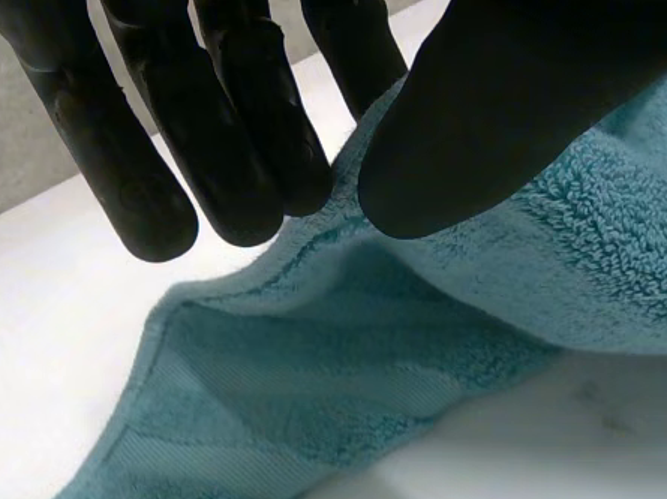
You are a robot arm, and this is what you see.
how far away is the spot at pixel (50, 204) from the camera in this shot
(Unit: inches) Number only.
26.0

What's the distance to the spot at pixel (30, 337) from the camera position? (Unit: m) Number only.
0.443

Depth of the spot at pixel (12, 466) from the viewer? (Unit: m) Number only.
0.339

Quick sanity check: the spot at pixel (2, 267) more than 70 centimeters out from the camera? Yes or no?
No

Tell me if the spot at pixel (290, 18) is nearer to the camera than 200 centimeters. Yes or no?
Yes

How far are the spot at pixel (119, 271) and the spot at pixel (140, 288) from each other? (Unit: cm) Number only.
4.1

